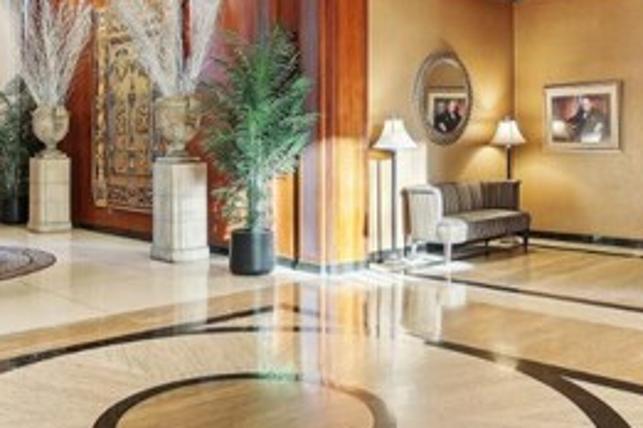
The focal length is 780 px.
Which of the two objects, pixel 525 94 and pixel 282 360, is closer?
pixel 282 360

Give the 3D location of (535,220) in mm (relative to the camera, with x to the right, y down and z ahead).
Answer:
(2738, 56, 9991)

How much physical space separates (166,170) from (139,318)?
260cm

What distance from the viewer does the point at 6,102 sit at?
34.7ft

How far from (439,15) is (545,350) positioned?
5198mm

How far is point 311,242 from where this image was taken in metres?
7.13

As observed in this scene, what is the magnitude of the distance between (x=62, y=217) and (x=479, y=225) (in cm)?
549

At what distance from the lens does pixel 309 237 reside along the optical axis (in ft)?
23.5

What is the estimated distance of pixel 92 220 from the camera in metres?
10.4

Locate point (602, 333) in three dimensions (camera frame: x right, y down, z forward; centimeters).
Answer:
(178, 74, 501)

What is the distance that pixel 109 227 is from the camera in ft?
33.0

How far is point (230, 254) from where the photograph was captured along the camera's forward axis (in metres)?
7.32

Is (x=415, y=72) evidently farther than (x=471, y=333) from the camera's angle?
Yes

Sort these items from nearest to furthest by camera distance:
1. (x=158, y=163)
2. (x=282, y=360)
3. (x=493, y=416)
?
1. (x=493, y=416)
2. (x=282, y=360)
3. (x=158, y=163)

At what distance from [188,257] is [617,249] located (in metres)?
4.90

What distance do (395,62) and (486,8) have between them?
207 centimetres

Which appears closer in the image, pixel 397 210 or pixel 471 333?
pixel 471 333

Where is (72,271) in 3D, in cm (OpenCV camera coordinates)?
(-227, 51, 721)

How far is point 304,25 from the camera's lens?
7077 mm

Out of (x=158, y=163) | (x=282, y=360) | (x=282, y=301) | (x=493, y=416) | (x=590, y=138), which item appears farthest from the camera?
(x=590, y=138)

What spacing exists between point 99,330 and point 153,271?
216 cm

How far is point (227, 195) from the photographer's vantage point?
287 inches

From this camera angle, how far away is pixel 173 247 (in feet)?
25.2
